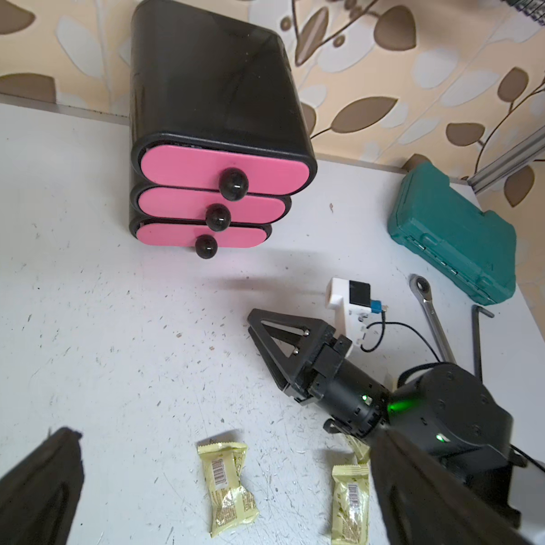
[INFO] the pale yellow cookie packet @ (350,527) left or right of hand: Right.
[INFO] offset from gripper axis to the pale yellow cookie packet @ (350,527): 13.6 centimetres right; 30.7 centimetres down.
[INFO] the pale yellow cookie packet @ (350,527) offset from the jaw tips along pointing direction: 12.1 centimetres.
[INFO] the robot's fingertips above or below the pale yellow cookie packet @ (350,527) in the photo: Above.
